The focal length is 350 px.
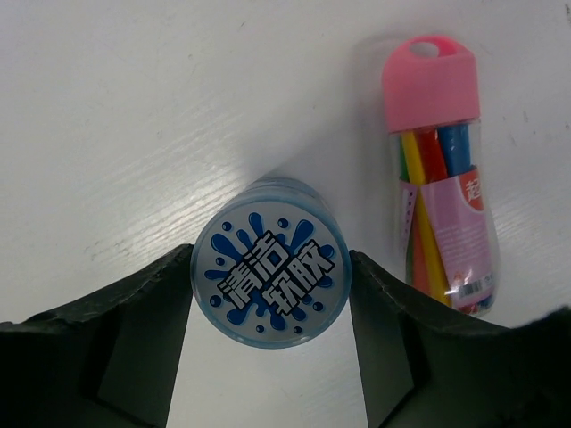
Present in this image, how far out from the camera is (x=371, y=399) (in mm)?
106

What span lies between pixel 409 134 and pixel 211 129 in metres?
0.11

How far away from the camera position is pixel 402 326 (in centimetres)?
7.8

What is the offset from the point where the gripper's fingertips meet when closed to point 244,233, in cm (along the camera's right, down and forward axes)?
(-0.9, -1.1, -2.1)

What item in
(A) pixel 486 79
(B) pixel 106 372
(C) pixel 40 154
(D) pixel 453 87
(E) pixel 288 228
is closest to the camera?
(B) pixel 106 372

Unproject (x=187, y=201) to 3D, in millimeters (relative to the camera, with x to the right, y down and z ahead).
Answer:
(-57, -9, 206)

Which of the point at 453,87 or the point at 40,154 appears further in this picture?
the point at 40,154

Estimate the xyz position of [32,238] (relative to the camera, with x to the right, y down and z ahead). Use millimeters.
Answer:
(-158, 13, 217)

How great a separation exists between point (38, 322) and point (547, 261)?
0.789ft

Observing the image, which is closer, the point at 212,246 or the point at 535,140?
the point at 212,246

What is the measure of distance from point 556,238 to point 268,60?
0.623 ft

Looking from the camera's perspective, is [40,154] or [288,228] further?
[40,154]

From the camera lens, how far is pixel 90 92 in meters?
0.20

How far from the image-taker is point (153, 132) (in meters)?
0.20

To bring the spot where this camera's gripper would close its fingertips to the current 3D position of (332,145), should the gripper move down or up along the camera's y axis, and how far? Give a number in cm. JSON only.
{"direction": "up", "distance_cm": 5.6}

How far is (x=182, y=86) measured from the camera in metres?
0.19

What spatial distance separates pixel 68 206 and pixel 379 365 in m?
0.20

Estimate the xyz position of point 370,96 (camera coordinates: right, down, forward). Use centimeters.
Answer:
(4.6, -6.5, 18.8)

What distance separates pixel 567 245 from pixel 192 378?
0.24 meters

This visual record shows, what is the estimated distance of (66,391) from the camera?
0.208ft

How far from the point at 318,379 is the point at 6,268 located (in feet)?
0.70

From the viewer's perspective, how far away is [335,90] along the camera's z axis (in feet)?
0.62

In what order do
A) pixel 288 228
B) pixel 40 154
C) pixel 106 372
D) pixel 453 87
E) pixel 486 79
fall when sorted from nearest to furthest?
pixel 106 372, pixel 288 228, pixel 453 87, pixel 486 79, pixel 40 154

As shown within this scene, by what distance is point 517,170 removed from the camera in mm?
191

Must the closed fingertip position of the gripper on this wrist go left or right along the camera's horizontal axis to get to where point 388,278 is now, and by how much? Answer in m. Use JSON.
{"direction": "right", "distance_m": 0.038}

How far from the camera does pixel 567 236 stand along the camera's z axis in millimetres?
197

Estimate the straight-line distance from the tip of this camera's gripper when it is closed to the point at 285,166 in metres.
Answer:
0.07
